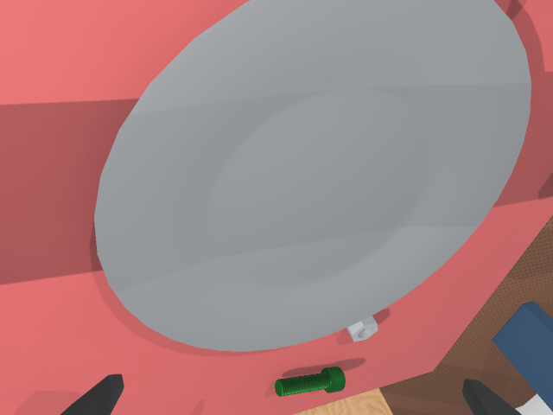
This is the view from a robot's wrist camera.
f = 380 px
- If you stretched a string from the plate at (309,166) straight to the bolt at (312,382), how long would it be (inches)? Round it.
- roughly 10 inches
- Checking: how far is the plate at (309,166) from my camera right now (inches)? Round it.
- roughly 9 inches
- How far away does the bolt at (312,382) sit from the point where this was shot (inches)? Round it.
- roughly 15 inches
